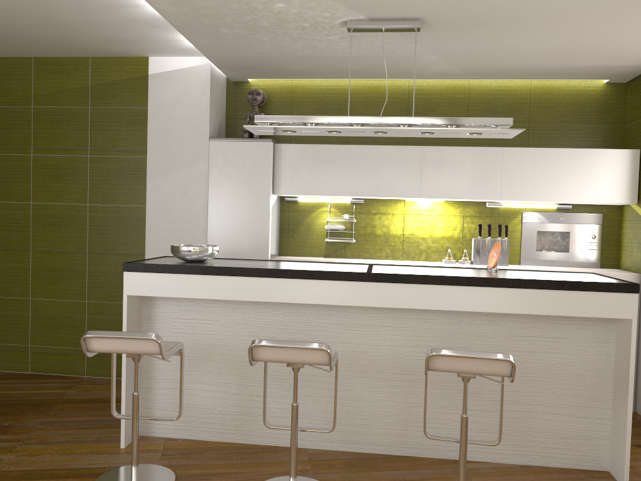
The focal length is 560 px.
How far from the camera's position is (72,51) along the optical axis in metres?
4.59

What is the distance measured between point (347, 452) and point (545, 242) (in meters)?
2.60

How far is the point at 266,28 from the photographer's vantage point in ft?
11.9

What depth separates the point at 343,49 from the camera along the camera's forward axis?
4019 mm

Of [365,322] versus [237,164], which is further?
[237,164]

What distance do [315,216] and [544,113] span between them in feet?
7.12

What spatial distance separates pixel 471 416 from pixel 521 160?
218 centimetres

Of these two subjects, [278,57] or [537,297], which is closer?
[537,297]

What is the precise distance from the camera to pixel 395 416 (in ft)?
11.2

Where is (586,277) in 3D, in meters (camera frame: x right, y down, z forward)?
(1.60, 0.22, 3.34)

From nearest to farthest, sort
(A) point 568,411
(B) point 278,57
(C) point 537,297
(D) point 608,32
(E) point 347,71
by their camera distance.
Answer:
(C) point 537,297
(A) point 568,411
(D) point 608,32
(B) point 278,57
(E) point 347,71

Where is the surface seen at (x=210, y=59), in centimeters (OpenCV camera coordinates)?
(-88, -143, 440)

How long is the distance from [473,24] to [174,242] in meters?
2.87

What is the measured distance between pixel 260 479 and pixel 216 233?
219cm

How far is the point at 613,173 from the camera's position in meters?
4.42

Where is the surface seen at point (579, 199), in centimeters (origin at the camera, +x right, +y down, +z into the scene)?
(208, -33, 446)

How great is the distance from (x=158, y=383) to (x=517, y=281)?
2292 mm

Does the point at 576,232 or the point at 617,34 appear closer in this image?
the point at 617,34

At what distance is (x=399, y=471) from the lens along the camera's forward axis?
3.19 meters

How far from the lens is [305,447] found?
3471 mm

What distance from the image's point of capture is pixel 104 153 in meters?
4.74

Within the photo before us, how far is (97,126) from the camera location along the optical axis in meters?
4.74

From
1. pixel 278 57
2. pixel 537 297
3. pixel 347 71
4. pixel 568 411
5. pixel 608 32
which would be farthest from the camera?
pixel 347 71
